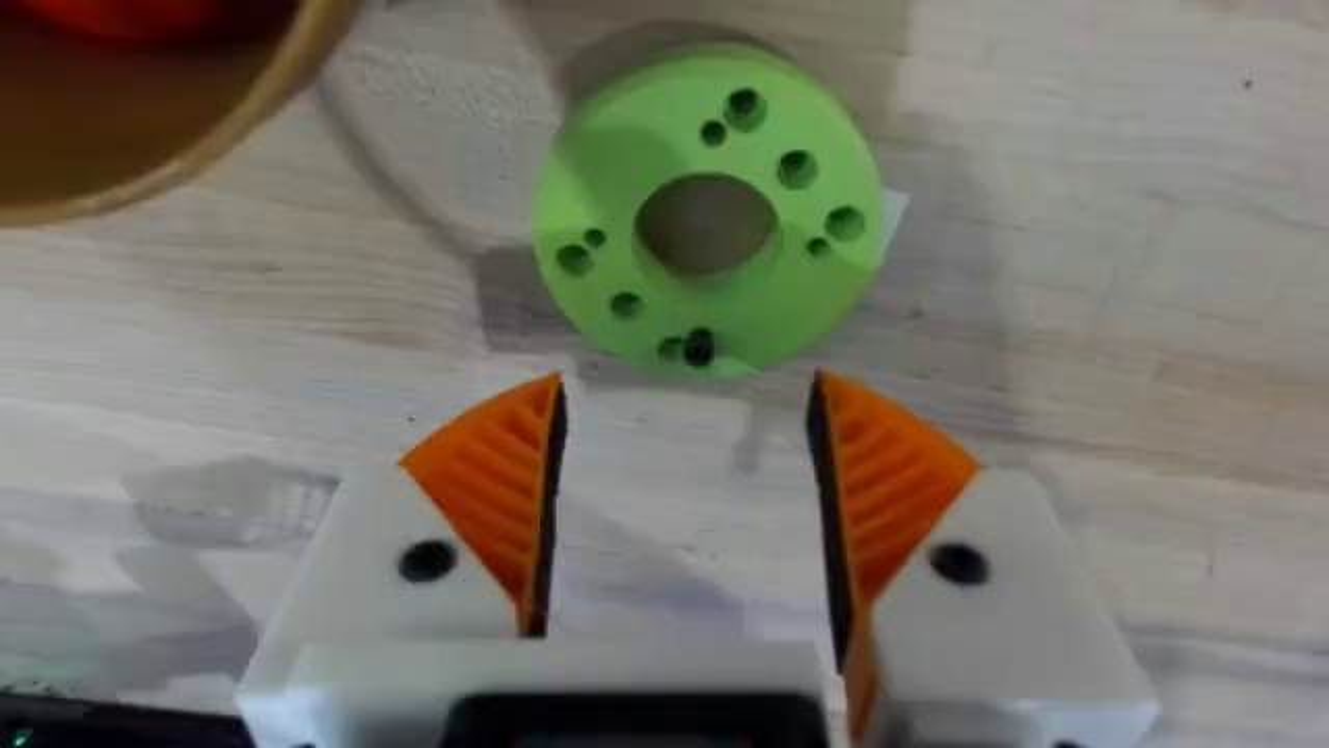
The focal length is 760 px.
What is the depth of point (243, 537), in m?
0.290
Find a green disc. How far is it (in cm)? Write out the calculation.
Position in the image: (717, 113)
Edges: (550, 288), (864, 145)
Size in the image = sqrt((864 - 550)**2 + (288 - 145)**2) = 345 px
Actual size ~ 8.6 cm
Depth = focal length * actual size / size in the image = 760 * 8.6 / 345 = 18.9 cm
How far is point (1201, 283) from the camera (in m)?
0.221
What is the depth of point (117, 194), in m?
0.101
